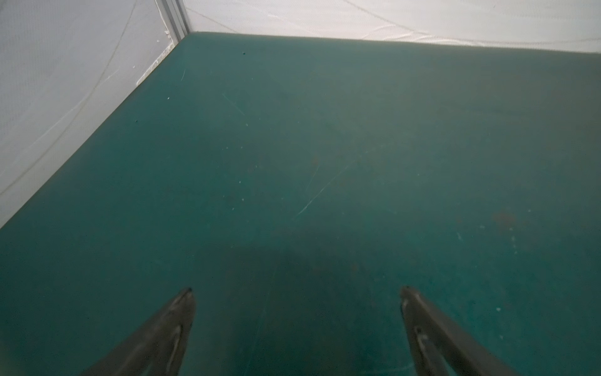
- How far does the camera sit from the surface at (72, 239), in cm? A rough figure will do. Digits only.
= 17
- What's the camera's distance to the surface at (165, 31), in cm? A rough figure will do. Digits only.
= 37
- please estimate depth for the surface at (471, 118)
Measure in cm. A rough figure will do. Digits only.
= 24
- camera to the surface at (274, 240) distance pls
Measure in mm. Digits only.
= 166
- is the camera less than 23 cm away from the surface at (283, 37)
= No.
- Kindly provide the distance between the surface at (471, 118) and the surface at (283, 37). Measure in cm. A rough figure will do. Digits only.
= 30
